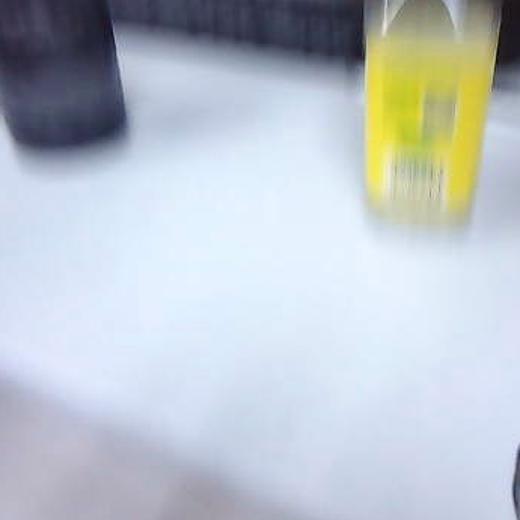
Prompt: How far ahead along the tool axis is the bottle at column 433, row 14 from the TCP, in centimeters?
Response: 22.1 cm.

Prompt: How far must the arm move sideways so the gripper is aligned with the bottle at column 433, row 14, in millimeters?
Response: Right: 53 mm.

